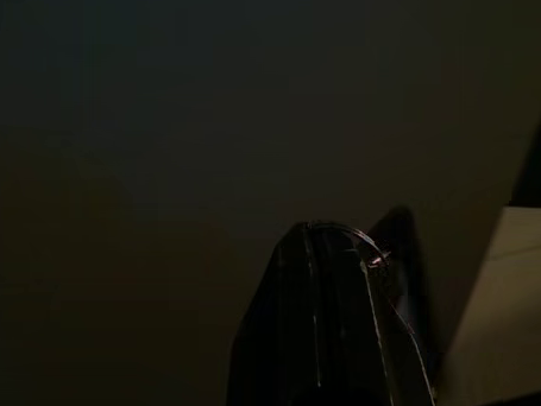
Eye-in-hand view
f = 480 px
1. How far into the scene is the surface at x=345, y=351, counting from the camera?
70 mm
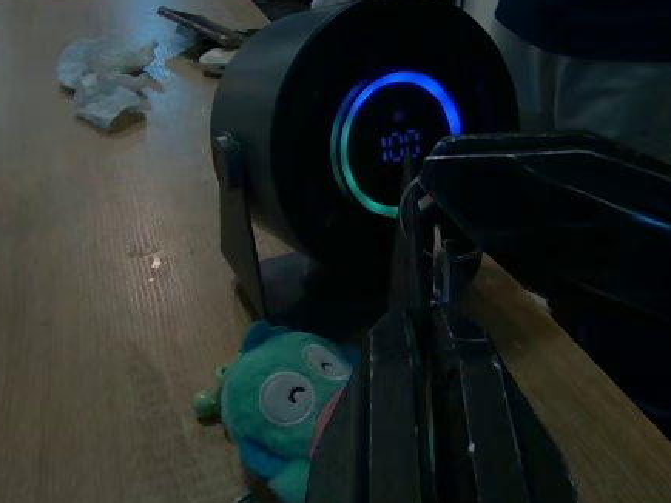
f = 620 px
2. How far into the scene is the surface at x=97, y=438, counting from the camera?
295 mm
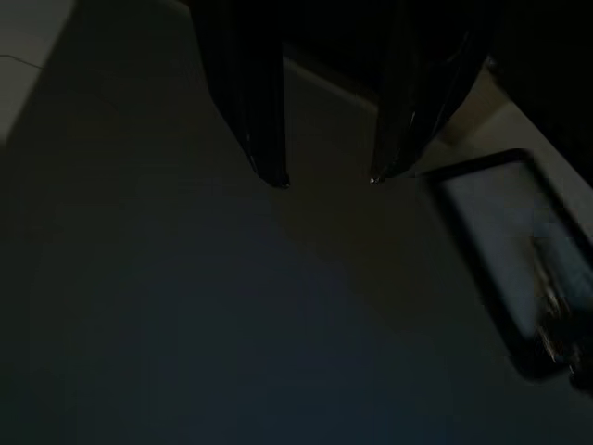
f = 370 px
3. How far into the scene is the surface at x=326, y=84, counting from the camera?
856 mm
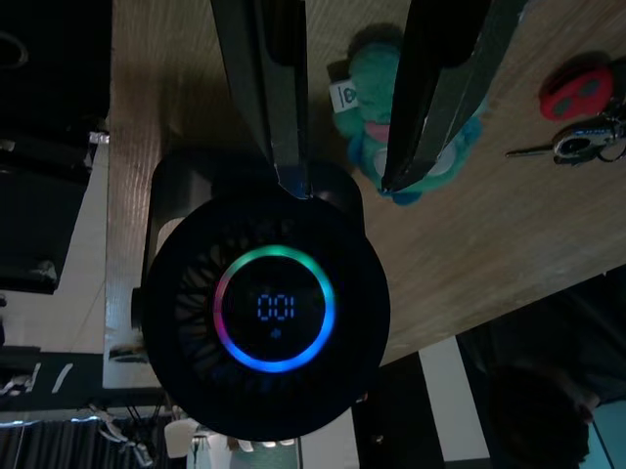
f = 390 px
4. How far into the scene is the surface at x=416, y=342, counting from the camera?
786 mm
